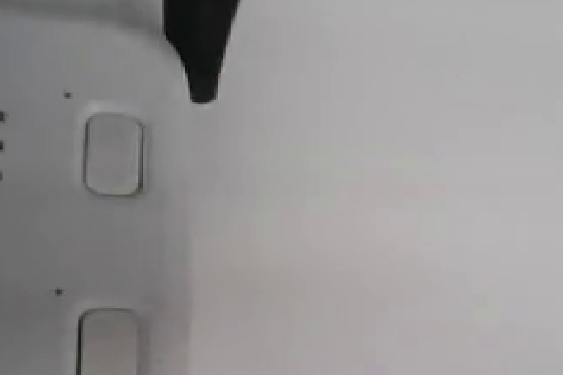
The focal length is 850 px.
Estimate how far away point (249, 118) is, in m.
0.213
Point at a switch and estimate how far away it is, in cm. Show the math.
Location: (114, 135)
Opposite edges: (113, 114), (113, 196)
Apparent span = 196 - 114 = 82 px
Actual span: about 1.8 cm
Distance = focal length * actual span / apparent span = 850 * 1.8 / 82 = 18.7 cm
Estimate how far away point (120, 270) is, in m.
0.171
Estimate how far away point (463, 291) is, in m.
0.218
